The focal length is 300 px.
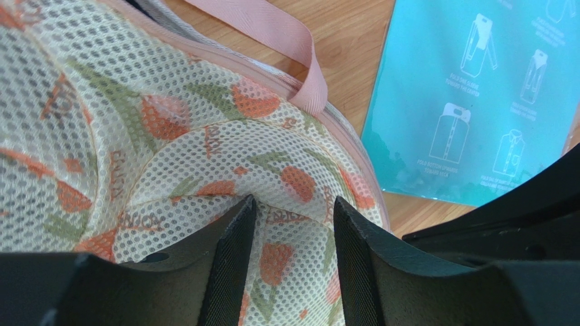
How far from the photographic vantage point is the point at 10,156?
120 mm

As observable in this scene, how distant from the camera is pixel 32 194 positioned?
0.411ft

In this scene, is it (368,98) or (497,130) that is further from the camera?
(497,130)

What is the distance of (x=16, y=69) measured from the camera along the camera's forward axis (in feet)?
0.387

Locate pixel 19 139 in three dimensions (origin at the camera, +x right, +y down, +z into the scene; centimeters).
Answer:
(-11.4, -1.1, 12.0)

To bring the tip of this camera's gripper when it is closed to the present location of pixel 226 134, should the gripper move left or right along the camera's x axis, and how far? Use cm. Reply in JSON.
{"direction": "left", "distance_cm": 3.4}

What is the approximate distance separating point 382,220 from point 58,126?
0.585 ft

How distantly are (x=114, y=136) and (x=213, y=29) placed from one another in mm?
73

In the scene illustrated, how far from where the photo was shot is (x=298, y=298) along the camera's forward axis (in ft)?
0.540

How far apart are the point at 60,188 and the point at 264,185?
0.092m

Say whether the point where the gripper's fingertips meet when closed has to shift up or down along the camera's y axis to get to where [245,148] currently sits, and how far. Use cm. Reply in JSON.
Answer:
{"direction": "up", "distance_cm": 2.8}

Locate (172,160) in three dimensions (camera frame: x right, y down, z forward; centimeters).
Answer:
(-6.0, -0.2, 14.5)

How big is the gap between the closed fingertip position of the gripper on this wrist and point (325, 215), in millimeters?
28

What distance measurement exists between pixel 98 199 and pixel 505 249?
0.637 feet

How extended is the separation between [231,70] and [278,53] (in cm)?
3.2

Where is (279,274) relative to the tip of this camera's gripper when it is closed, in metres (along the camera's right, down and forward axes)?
(-0.007, 0.039, 0.009)

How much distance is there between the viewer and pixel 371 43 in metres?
0.192

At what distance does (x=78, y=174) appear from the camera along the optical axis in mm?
131

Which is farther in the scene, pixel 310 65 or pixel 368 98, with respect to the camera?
pixel 368 98

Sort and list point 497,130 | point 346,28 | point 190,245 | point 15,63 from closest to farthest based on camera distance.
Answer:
point 190,245 → point 15,63 → point 346,28 → point 497,130

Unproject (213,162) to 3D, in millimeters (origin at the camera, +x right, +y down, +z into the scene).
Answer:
(-41, -2, 148)

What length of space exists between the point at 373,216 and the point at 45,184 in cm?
17.6

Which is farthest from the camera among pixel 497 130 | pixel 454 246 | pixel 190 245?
pixel 497 130

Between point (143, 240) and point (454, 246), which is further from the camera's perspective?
point (454, 246)

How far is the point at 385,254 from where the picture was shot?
0.078 metres

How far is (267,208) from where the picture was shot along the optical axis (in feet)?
0.521

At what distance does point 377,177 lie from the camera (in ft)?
0.697
